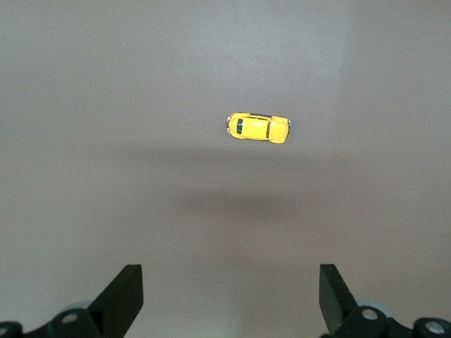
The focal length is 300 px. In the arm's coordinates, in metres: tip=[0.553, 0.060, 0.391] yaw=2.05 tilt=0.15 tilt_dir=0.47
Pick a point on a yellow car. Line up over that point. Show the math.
Yellow car: at (244, 126)
Going straight down, the gripper lands at: (245, 139)
Error right in the image ≈ -0.001 m
Error up in the image ≈ 0.029 m
Image right, in the arm's axes = (cos(yaw), sin(yaw)) = (cos(2.05), sin(2.05)) = (-0.461, 0.887)
Image up, in the arm's axes = (-sin(yaw), cos(yaw)) = (-0.887, -0.461)
Move = error right × image right + error up × image up = -0.001 × (-0.461, 0.887) + 0.029 × (-0.887, -0.461) = (-0.025, -0.014) m
Target = tip + move = (0.553, 0.060) + (-0.025, -0.014) = (0.528, 0.046) m
Length of the move = √((-0.025)² + (-0.014)²) = 0.029 m
Lined up before the move (within 0.02 m)? 0.029 ≥ 0.02, so no
